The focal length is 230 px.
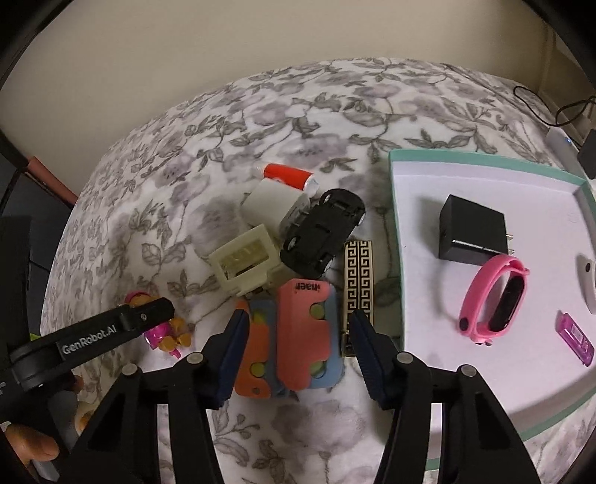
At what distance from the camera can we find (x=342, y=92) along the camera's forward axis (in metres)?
0.26

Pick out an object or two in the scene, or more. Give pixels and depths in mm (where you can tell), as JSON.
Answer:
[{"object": "purple USB stick", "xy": [576, 337]}, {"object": "gold-patterned strip", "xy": [358, 283], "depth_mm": 147}, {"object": "pink wristband", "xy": [492, 298]}, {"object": "black toy car", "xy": [324, 231], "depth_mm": 158}, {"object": "pup", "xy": [164, 331], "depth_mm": 151}, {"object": "black charger", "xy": [471, 236], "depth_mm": 117}]

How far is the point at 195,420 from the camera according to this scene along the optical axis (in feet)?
0.15

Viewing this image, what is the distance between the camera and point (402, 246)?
0.517 feet

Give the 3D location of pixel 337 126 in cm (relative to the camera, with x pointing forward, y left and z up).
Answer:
(22.7, -4.6, 14.8)

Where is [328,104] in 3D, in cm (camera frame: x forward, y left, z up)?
(24.6, -4.1, 19.5)

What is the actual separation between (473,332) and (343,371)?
89 mm

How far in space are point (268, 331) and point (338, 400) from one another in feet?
0.23

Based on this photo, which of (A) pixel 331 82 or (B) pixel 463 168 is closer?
(B) pixel 463 168

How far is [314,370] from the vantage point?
127mm

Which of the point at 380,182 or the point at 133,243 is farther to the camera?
the point at 133,243

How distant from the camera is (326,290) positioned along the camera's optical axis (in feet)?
0.47

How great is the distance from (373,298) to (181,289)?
0.571ft

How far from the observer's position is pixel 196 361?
73 mm

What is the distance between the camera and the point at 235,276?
0.540 feet

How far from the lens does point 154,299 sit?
0.16 m

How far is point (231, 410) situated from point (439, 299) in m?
0.18

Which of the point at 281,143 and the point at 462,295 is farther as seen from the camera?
the point at 281,143
